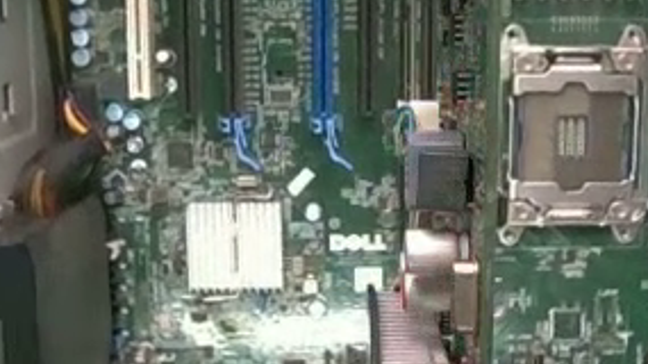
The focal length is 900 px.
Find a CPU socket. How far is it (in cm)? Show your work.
Location: (578, 158)
Endpoints: (576, 224), (578, 47)
Span in the image = √((578 - 576)² + (224 - 47)²) = 177 px
True span ≈ 8.3 cm
Depth = focal length × true span / span in the image = 900 × 8.3 / 177 = 42.2 cm
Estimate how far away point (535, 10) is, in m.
0.410
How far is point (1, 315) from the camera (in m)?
0.296
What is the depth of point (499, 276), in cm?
42.9
